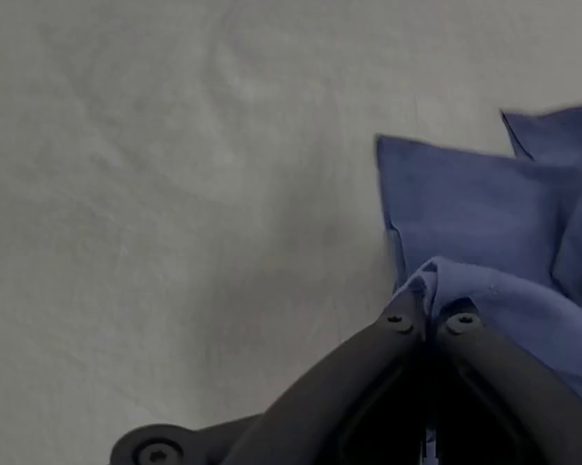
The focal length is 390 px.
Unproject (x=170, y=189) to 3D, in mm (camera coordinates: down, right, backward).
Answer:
(-26, -84, -271)

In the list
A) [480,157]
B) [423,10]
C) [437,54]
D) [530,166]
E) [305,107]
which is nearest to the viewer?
[530,166]

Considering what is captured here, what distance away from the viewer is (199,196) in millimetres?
270

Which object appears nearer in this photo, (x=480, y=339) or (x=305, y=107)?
(x=480, y=339)

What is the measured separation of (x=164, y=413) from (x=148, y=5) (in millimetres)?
368

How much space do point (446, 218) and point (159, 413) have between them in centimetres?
21.6

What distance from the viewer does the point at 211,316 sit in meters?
0.236

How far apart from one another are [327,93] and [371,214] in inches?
4.57

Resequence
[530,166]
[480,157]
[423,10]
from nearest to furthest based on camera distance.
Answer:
[530,166] < [480,157] < [423,10]

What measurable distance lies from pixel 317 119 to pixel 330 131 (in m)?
0.016

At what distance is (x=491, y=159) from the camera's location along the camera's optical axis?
27.5cm

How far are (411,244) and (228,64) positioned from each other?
0.709 feet

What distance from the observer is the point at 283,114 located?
0.303 meters

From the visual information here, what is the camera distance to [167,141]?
28.8 centimetres

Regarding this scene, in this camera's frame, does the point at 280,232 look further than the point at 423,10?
No

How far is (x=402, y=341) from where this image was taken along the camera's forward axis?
0.088 m

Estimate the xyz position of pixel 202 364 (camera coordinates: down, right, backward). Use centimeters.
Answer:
(7.6, -5.4, -22.4)

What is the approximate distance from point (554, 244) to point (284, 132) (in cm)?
21.0

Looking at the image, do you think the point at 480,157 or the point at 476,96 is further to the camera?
the point at 476,96

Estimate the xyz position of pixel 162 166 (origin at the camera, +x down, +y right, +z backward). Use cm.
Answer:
(-4.1, -9.4, -27.8)

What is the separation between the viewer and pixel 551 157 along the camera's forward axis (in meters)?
0.272

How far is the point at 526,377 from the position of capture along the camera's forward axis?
67 mm

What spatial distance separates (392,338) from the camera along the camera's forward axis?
0.090 m
